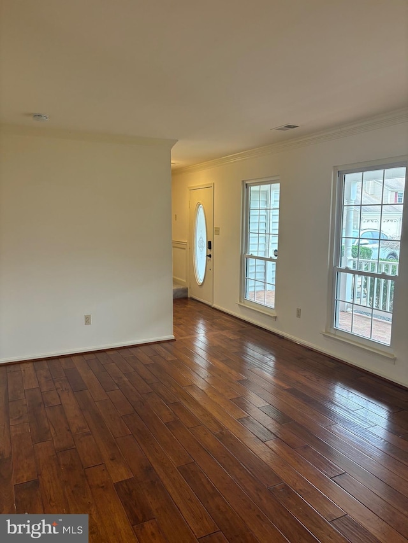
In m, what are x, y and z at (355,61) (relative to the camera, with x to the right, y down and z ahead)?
(0.88, -1.22, 2.24)

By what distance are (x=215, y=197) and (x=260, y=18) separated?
4.47 meters

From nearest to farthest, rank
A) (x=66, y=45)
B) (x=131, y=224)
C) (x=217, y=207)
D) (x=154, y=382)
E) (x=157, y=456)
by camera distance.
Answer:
(x=66, y=45) → (x=157, y=456) → (x=154, y=382) → (x=131, y=224) → (x=217, y=207)

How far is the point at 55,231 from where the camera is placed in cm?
405

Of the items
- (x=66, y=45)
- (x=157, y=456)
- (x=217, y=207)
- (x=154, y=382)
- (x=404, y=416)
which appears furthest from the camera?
(x=217, y=207)

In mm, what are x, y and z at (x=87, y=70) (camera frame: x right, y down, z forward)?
(-718, -1236, 2359)

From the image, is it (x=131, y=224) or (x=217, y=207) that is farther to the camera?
(x=217, y=207)

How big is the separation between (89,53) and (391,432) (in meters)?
3.12

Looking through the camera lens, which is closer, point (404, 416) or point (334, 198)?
point (404, 416)

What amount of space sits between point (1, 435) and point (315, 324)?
10.6ft

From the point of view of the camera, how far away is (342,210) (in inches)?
157

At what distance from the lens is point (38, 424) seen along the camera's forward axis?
2.81 metres

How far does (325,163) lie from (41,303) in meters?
3.36

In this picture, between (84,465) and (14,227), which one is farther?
(14,227)

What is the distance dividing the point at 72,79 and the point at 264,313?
3.66m

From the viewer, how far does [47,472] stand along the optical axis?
2277 millimetres

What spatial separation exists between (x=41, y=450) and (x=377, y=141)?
3.71 meters

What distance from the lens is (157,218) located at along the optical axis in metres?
4.52

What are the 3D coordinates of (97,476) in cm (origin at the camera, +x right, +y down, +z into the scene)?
(-62, 120, 224)

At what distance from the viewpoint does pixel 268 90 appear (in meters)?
2.73

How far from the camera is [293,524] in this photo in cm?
190

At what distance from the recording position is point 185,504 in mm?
2029

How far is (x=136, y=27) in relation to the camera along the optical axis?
72.3 inches
